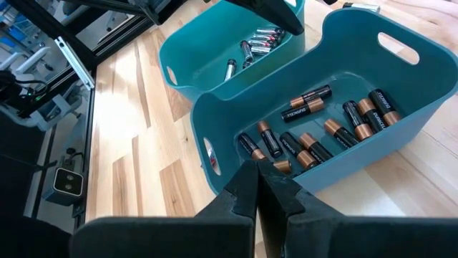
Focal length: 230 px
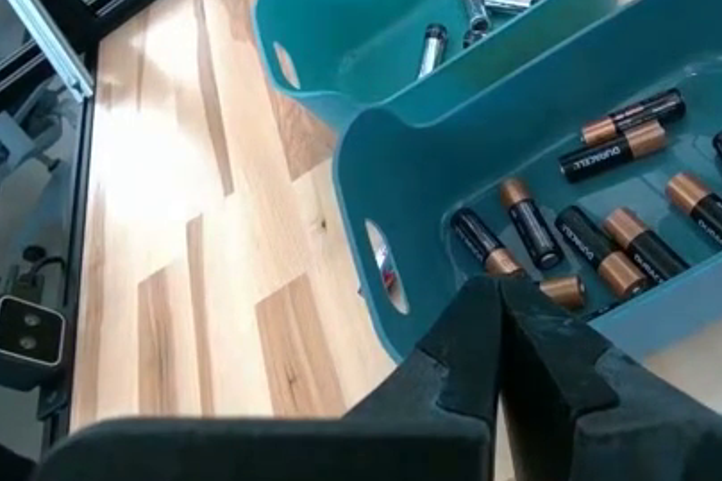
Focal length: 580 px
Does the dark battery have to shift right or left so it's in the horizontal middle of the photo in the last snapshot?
left
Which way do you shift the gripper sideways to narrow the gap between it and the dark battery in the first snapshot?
right
